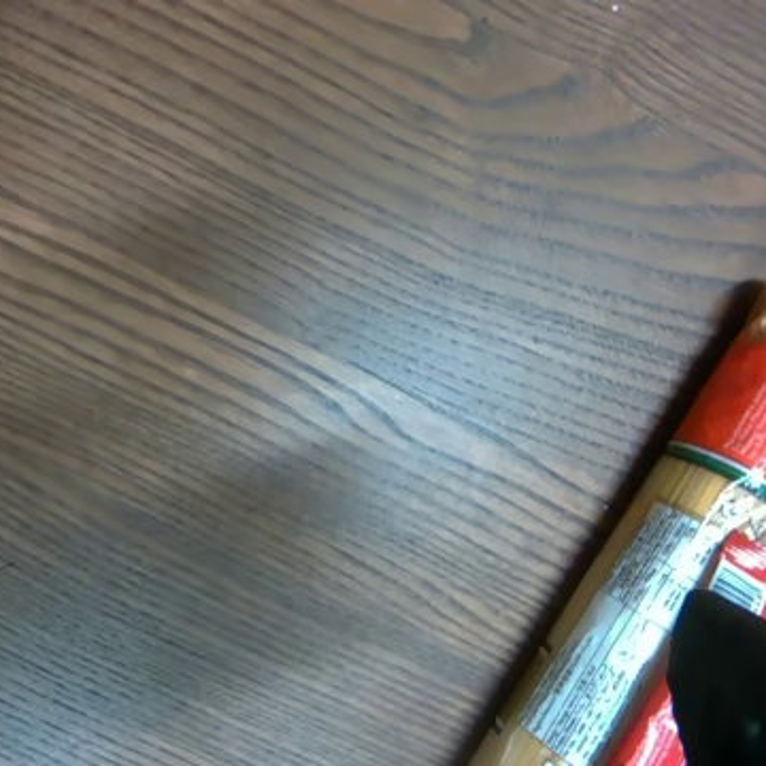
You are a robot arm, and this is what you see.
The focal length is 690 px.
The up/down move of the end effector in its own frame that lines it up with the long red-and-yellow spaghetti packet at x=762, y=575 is 64 mm down.
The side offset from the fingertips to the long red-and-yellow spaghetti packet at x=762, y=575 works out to 136 mm right.
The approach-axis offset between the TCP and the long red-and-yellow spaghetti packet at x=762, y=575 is 83 mm.
